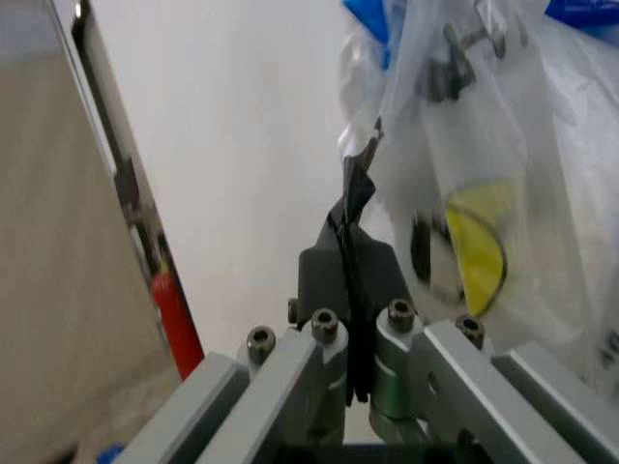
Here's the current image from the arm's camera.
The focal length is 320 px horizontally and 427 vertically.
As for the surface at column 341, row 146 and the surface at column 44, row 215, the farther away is the surface at column 44, row 215.
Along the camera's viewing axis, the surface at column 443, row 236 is 34.3cm out.
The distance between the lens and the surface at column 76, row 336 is 179.9cm.
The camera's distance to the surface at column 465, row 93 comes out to 29.6cm.
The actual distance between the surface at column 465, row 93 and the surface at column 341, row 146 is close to 16.4cm.
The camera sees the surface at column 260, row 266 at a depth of 60.9cm.
